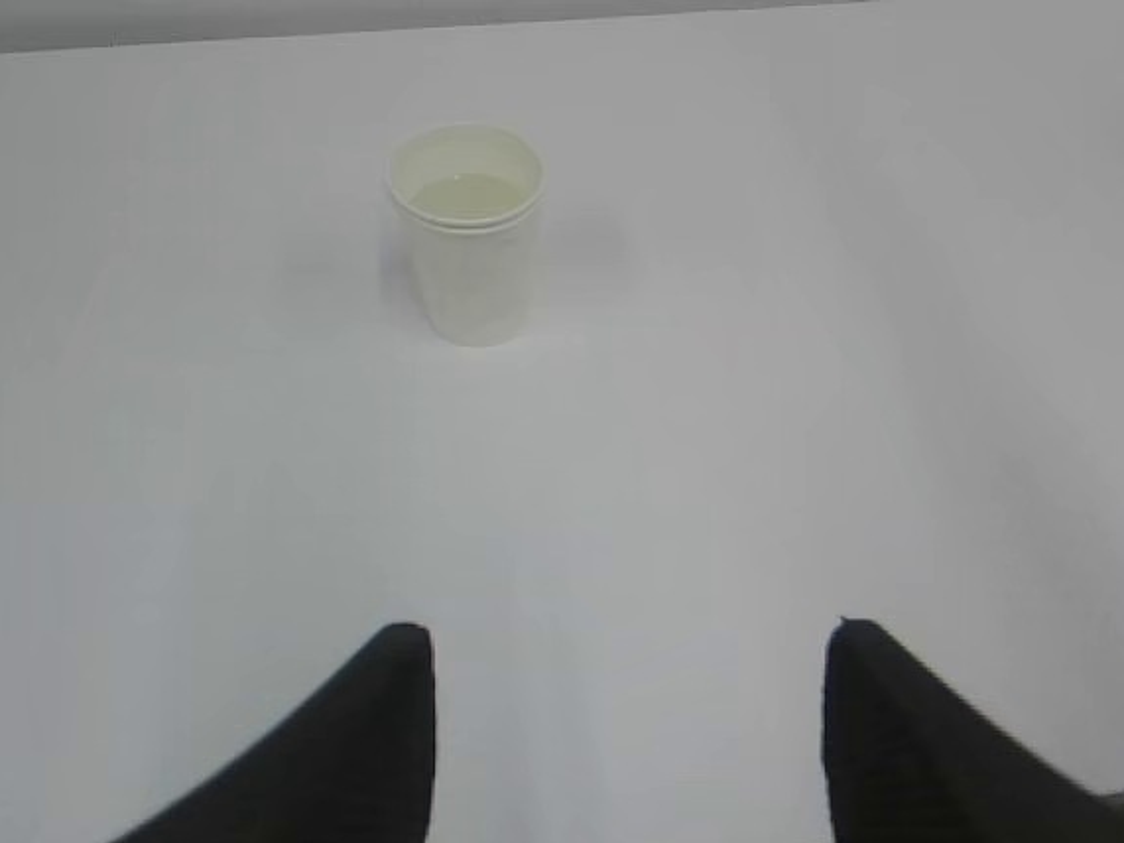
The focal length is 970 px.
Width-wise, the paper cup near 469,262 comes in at 0.06m.
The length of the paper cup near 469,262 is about 0.10m.
